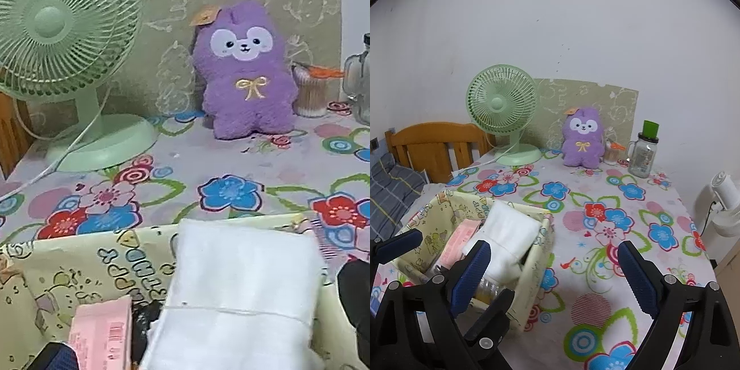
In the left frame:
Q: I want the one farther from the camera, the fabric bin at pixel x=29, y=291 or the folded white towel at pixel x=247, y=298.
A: The fabric bin.
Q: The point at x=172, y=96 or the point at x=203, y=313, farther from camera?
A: The point at x=172, y=96.
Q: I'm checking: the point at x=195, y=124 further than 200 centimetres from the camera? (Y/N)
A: N.
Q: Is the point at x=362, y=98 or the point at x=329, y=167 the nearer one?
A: The point at x=329, y=167.
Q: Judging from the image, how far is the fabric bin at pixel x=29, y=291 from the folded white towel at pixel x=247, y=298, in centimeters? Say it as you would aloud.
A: Sixteen centimetres.
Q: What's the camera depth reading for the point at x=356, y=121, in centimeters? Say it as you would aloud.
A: Sixty-one centimetres.
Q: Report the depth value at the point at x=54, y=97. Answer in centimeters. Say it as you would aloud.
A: Fifty centimetres.
